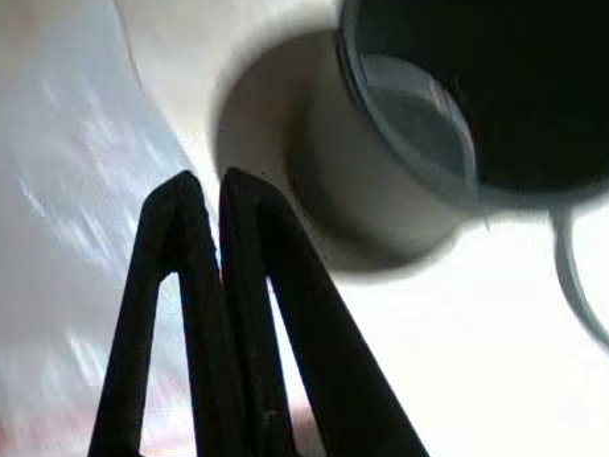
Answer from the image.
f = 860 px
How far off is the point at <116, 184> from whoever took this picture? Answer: Somewhere near 72.4 cm.
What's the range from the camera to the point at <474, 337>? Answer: Somewhere near 88.7 cm.
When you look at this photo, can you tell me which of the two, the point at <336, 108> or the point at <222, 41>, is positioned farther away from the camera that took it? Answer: I think the point at <222, 41>.
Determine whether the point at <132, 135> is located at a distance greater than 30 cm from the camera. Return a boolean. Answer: true
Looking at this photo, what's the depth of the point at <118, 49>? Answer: Depth: 83.5 cm.
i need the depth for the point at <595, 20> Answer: Its depth is about 73.4 cm.
